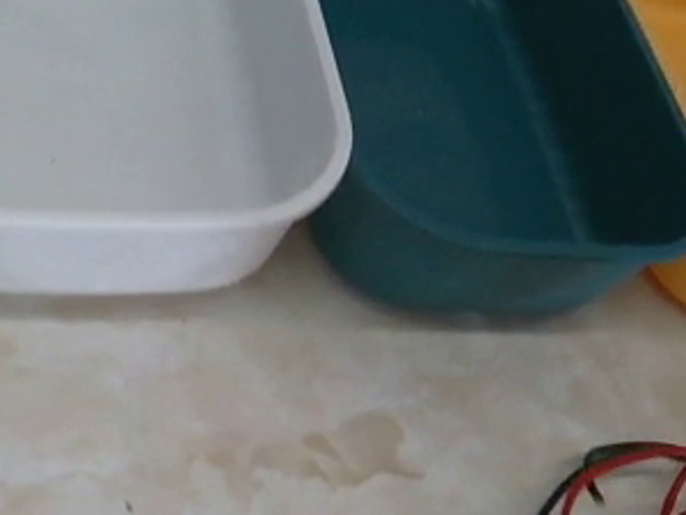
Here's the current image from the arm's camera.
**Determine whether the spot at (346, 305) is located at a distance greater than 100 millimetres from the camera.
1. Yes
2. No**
1. Yes

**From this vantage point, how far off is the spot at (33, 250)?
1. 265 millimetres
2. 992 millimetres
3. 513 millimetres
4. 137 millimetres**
1. 265 millimetres

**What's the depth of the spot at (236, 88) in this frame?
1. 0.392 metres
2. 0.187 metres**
1. 0.392 metres

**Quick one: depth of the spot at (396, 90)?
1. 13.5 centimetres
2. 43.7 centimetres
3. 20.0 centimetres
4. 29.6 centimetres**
2. 43.7 centimetres

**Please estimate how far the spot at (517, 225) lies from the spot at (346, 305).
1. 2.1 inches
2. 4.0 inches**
2. 4.0 inches

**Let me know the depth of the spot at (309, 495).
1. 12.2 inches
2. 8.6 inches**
1. 12.2 inches

